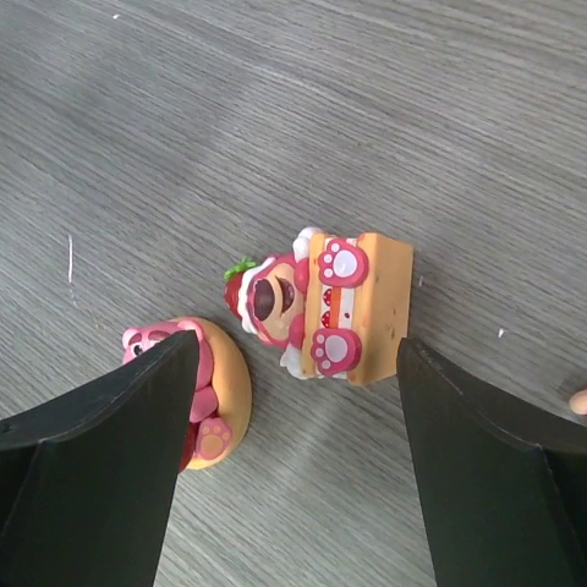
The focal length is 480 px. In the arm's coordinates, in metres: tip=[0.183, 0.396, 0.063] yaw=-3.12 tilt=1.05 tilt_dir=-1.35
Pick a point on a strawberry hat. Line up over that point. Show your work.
Strawberry hat: at (237, 278)
Where the gripper would land: (302, 351)
Error right in the image ≈ -0.033 m
Error up in the image ≈ 0.029 m
Image right, in the arm's axes = (cos(yaw), sin(yaw)) = (cos(-3.12), sin(-3.12)) = (-1.000, -0.022)
Image up, in the arm's axes = (-sin(yaw), cos(yaw)) = (0.022, -1.000)
Move = error right × image right + error up × image up = -0.033 × (-1.000, -0.022) + 0.029 × (0.022, -1.000) = (0.034, -0.028) m
Goal = tip + move = (0.183, 0.396) + (0.034, -0.028) = (0.217, 0.368) m
Length of the move = √(0.034² + (-0.028)²) = 0.044 m
Lined up already (within 0.02 m)? 0.044 ≥ 0.02, so no
